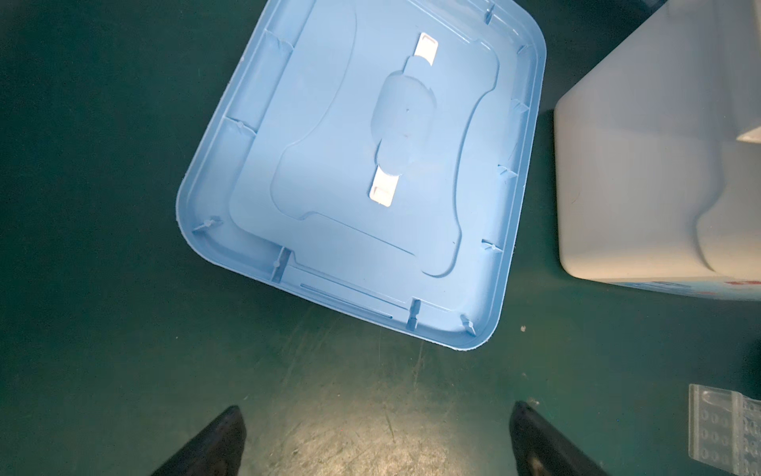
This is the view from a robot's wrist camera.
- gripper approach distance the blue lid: 14 centimeters
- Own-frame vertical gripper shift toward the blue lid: Up
